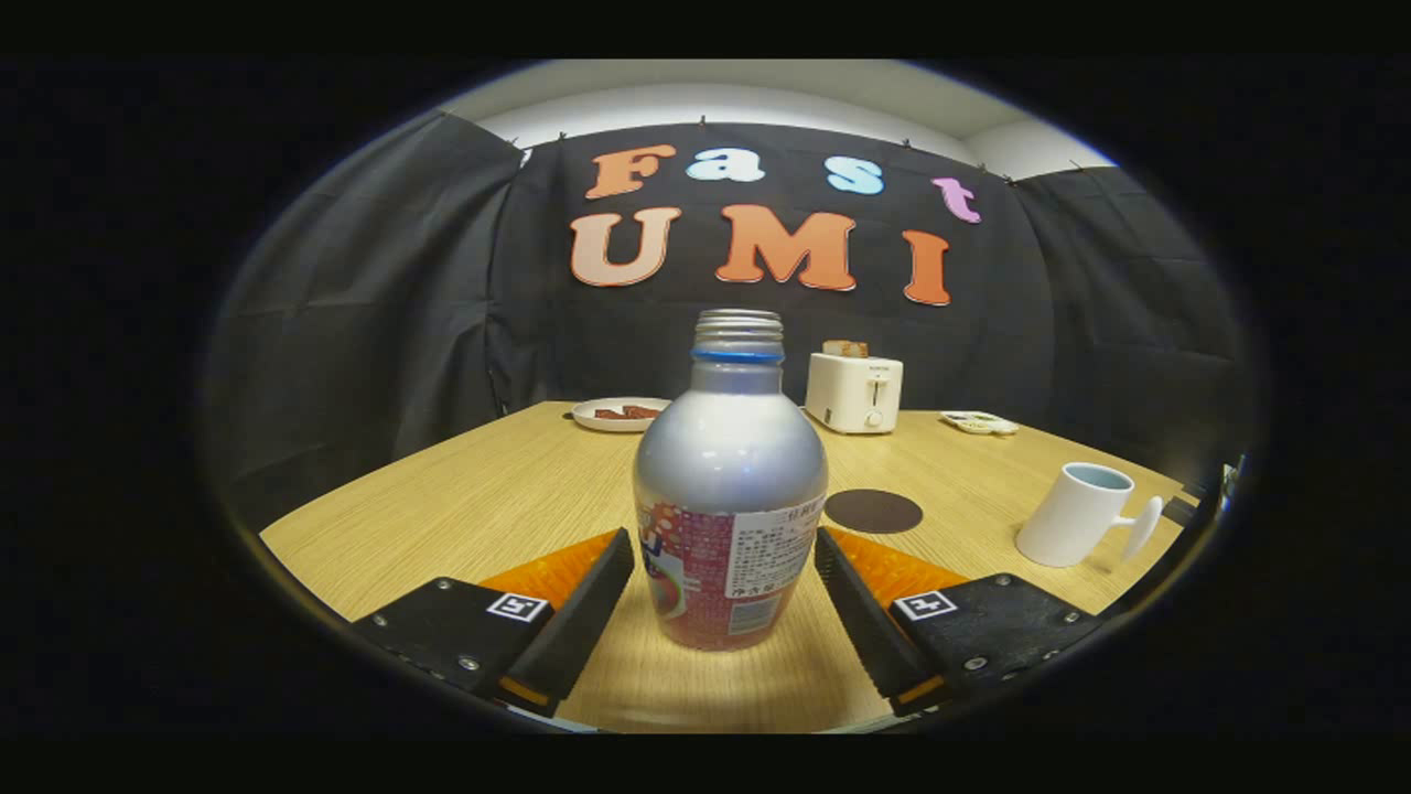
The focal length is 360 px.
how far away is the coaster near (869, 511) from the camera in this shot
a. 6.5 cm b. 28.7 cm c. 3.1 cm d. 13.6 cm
b. 28.7 cm

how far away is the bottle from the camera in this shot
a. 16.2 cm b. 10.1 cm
b. 10.1 cm

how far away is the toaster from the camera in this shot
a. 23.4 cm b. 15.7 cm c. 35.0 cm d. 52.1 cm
d. 52.1 cm

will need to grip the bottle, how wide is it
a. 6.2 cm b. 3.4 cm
a. 6.2 cm

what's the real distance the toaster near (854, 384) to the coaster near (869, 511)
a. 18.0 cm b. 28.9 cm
b. 28.9 cm

